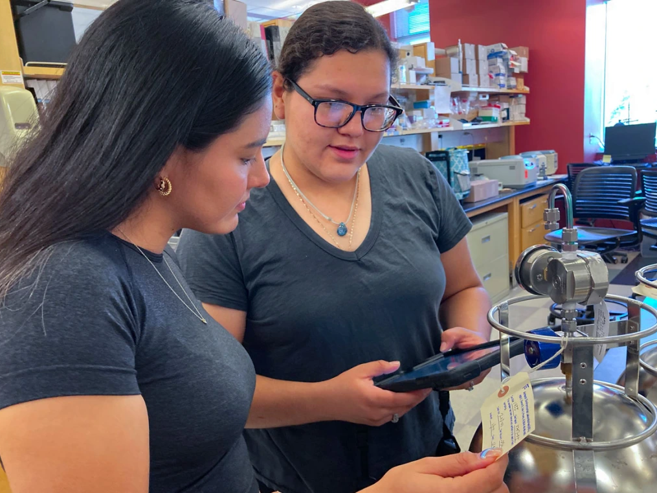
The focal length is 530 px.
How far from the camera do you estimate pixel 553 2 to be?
6042 millimetres

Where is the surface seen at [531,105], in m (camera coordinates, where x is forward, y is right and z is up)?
(6.48, 2.52, 1.75)

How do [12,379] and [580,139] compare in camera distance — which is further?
[580,139]

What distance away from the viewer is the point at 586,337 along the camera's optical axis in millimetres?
609

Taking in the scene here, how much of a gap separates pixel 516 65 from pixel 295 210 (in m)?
5.76

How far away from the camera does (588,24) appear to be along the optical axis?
593cm

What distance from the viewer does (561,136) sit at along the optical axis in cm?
631

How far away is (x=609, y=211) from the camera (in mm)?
4824

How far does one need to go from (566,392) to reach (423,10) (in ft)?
28.7

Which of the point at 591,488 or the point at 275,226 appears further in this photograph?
the point at 275,226

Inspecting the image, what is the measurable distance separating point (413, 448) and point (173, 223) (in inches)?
27.4

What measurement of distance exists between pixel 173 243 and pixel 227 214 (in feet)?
6.00

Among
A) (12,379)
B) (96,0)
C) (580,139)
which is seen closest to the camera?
(12,379)

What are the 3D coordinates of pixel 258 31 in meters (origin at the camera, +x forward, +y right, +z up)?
(2.99, -0.40, 1.22)

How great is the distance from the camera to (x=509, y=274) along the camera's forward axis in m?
4.67

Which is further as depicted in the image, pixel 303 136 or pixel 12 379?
pixel 303 136

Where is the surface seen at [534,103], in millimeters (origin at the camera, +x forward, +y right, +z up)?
(6449, 2543, 1753)

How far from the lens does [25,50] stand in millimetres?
2410

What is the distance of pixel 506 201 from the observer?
4.54 meters

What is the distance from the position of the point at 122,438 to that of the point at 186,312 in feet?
0.69

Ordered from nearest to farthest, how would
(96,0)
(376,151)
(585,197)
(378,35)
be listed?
(378,35) < (376,151) < (96,0) < (585,197)

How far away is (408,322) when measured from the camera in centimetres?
106

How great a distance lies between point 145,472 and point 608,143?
6.70 m
